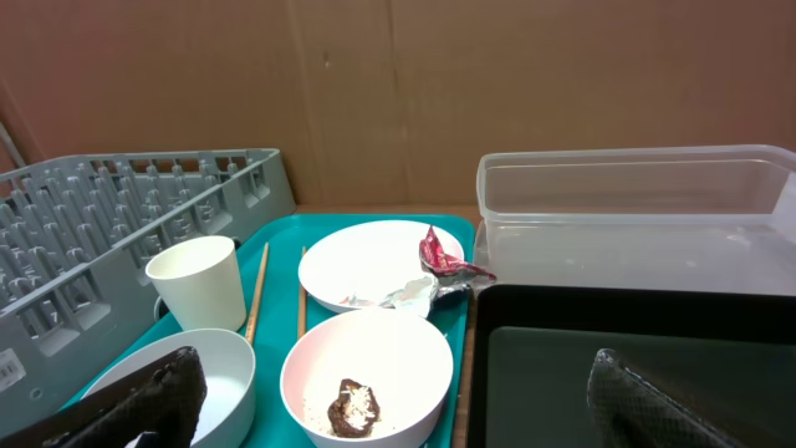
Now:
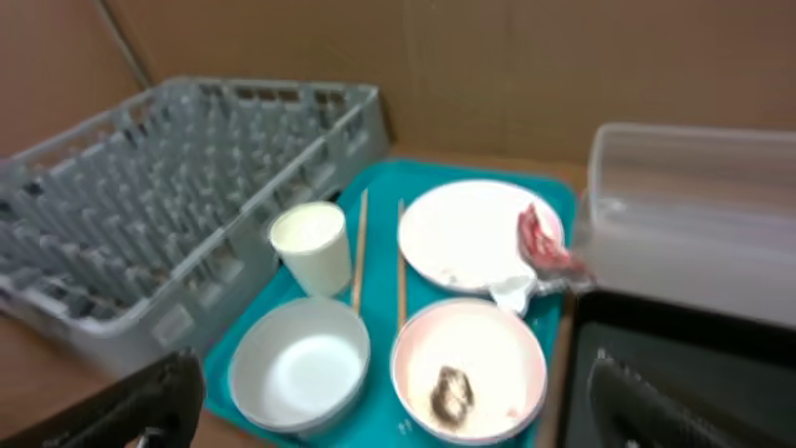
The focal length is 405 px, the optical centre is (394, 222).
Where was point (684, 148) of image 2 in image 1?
[554, 167]
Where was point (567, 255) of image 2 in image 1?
[468, 264]
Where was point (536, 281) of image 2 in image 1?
[439, 288]
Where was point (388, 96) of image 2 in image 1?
[292, 159]
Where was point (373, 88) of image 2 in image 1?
[275, 150]
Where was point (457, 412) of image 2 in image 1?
[361, 426]
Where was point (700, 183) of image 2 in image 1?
[575, 198]
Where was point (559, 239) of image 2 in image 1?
[460, 257]
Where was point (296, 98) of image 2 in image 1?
[197, 167]
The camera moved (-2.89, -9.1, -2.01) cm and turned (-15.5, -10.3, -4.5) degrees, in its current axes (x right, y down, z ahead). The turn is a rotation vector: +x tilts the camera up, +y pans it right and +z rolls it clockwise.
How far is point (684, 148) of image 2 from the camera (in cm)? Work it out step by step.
Match in image 1: (554, 167)
Lens distortion: small
With the camera's turn undone = (554, 167) rotated by (15.5, 10.3, 4.5) degrees = (673, 55)
Shift in y = 55 - 148 = -93 px
Pixels from centre = 55 - 222 = -167 px
Depth = (focal length * move down - pixels from centre * move ahead) / shift = (405 * (-9.1) - (-167) * (-2.01)) / (-93) = (-3685.5 - 335.67) / (-93) = -4021.17 / (-93) = 43.2 cm
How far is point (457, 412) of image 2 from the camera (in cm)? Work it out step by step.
Match in image 1: (361, 426)
Lens distortion: small
With the camera's turn undone = (361, 426) rotated by (15.5, 10.3, 4.5) degrees = (424, 302)
Shift in y = 302 - 412 = -110 px
Pixels from centre = 302 - 222 = 80 px
Depth = (focal length * move down - pixels from centre * move ahead) / shift = (405 * (-9.1) - 80 * (-2.01)) / (-110) = (-3685.5 - (-160.8)) / (-110) = -3524.7 / (-110) = 32.0 cm
